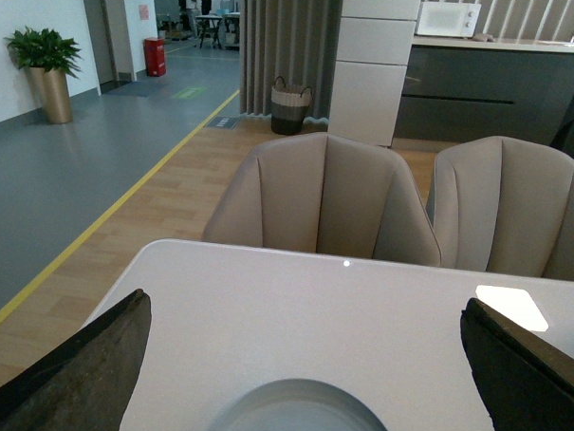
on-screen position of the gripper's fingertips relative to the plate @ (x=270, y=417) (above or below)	Above.
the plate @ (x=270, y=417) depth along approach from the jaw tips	19.3 cm.
